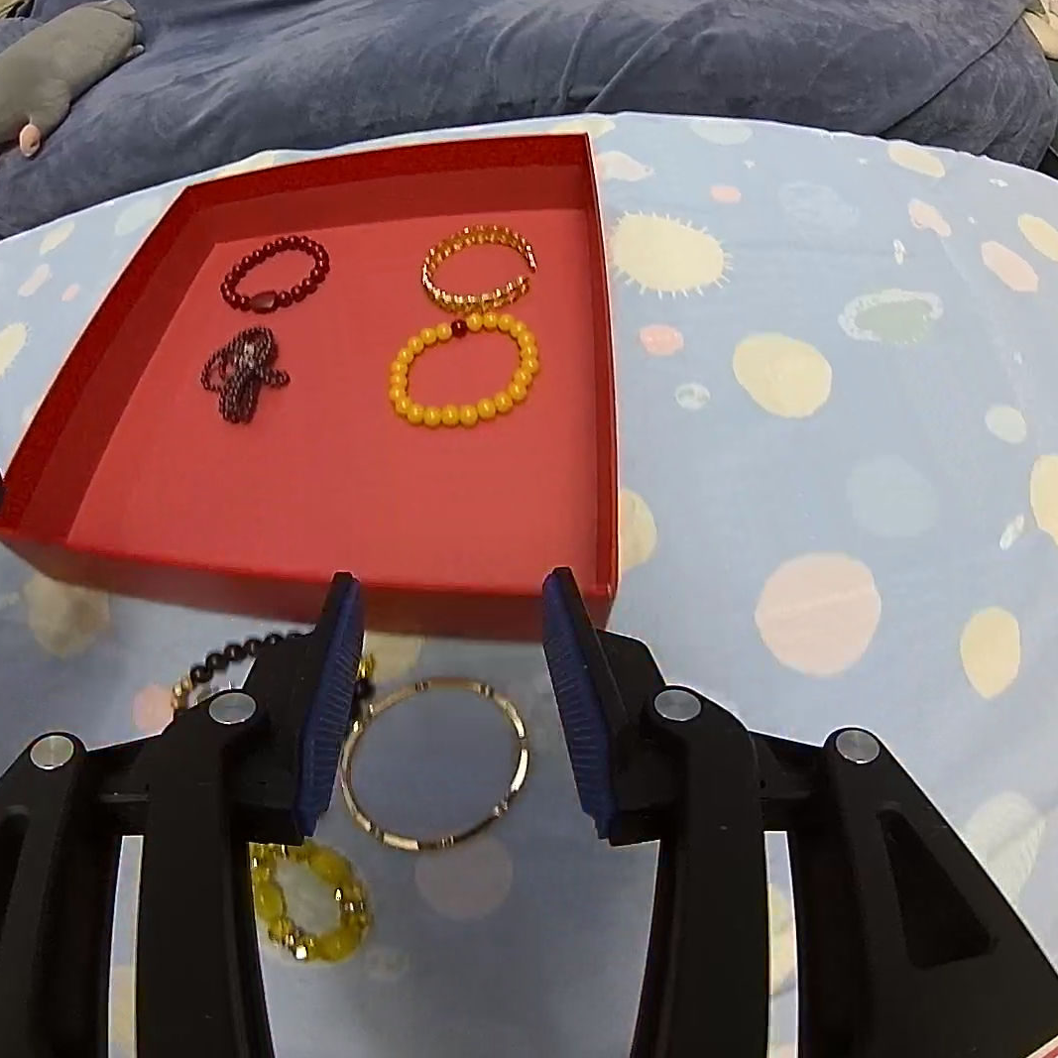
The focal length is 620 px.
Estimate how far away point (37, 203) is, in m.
0.840
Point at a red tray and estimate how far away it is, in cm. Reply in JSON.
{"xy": [130, 486], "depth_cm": 26.1}
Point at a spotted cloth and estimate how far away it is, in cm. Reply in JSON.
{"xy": [929, 446], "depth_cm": 20.1}
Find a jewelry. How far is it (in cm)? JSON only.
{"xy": [455, 414], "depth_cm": 24.7}
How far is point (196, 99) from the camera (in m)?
0.769
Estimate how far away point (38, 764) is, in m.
0.060
